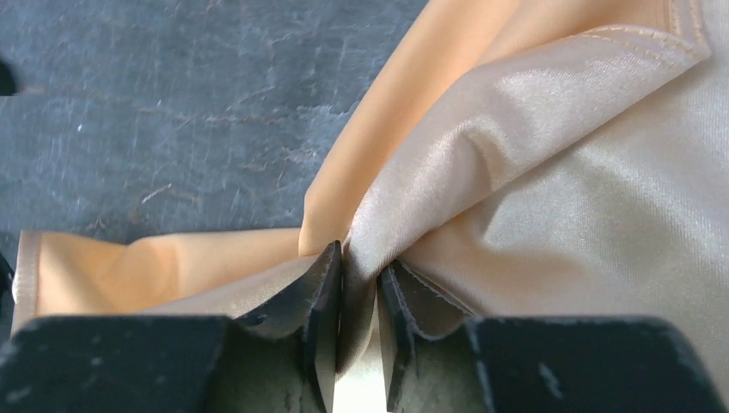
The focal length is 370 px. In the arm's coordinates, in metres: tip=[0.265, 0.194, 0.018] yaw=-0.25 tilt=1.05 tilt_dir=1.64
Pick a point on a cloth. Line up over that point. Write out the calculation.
Cloth: pixel (524, 171)
Spot straight below the gripper: (372, 248)
Gap right in the image ≈ 0.064 m
Gap up in the image ≈ 0.025 m
Image right, in the arm's axes = (cos(yaw), sin(yaw)) = (cos(-0.25), sin(-0.25)) = (0.969, -0.247)
Image up, in the arm's axes = (-sin(yaw), cos(yaw)) = (0.247, 0.969)
Move = gap right × image right + gap up × image up = 0.064 × (0.969, -0.247) + 0.025 × (0.247, 0.969) = (0.068, 0.008) m
New position = tip + move = (0.265, 0.194) + (0.068, 0.008) = (0.333, 0.202) m
Length of the move = √(0.068² + 0.008²) = 0.068 m
Lined up already (within 0.02 m)? 0.068 ≥ 0.02, so no
